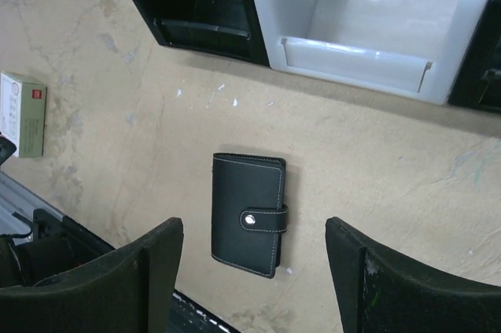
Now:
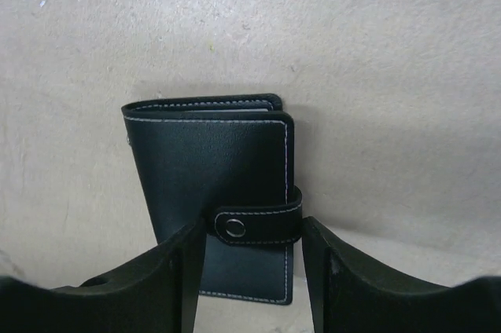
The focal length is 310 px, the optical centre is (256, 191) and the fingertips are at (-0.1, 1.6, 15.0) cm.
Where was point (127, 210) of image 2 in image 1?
[198, 208]
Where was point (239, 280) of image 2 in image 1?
[247, 255]
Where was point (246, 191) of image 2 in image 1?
[258, 200]
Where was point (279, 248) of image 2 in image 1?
[271, 235]
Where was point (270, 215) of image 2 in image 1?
[268, 214]
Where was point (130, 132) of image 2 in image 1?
[214, 165]
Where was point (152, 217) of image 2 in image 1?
[213, 210]
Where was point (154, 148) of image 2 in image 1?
[220, 174]
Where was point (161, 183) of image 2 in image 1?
[219, 191]
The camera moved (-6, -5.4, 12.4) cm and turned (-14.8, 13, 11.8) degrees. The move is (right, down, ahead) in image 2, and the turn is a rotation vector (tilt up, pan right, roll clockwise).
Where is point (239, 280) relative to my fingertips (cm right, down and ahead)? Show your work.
In image 1: (247, 255)
Lens distortion: small
With the camera's turn undone = (247, 255) rotated by (14.8, -13, -11.8) degrees = (181, 183)
Shift in y = 183 - 280 = -97 px
Pixels from centre = 183 - 191 = -8 px
Depth = (focal length * move down - pixels from centre * move ahead) / shift = (310 * (-5.4) - (-8) * 12.4) / (-97) = (-1674 - (-99.2)) / (-97) = -1574.8 / (-97) = 16.2 cm
Right of the camera = (x - centre x) * depth / focal length = (239 - 256) * 16.2 / 310 = -0.9 cm
Down from the camera = (y - centre y) * depth / focal length = (280 - 191) * 16.2 / 310 = 4.7 cm
Offset = (right, down, depth) - fingertips = (-0.9, 4.7, 16.2) - (-0.1, 1.6, 15.0) = (-0.8, 3.1, 1.2) cm
Between the fingers? no
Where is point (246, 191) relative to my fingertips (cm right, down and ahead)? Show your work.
In image 1: (258, 200)
Lens distortion: small
With the camera's turn undone = (258, 200) rotated by (14.8, -13, -11.8) degrees = (179, 125)
Shift in x = 179 - 246 = -67 px
Pixels from centre = 179 - 256 = -77 px
Depth = (focal length * move right - pixels from centre * move ahead) / shift = (310 * (-6) - (-77) * 12.4) / (-67) = (-1860 - (-954.8)) / (-67) = -905.2 / (-67) = 13.5 cm
Right of the camera = (x - centre x) * depth / focal length = (246 - 256) * 13.5 / 310 = -0.4 cm
Down from the camera = (y - centre y) * depth / focal length = (191 - 191) * 13.5 / 310 = 0.0 cm
Offset = (right, down, depth) - fingertips = (-0.4, 0.0, 13.5) - (-0.1, 1.6, 15.0) = (-0.3, -1.6, -1.5) cm
Between the fingers? no
